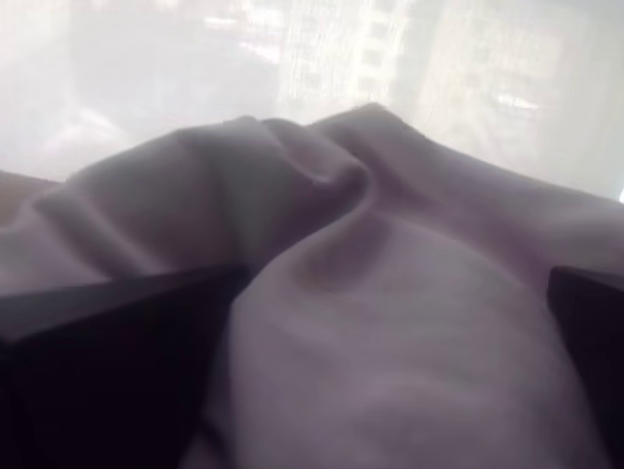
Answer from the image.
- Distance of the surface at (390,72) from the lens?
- Maybe 0.455 m.
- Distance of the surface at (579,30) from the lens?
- Maybe 0.397 m.
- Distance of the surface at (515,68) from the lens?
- Maybe 0.438 m.
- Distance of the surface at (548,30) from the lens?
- Maybe 0.402 m.
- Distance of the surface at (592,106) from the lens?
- Maybe 0.458 m.
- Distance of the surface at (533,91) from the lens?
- Maybe 0.456 m.
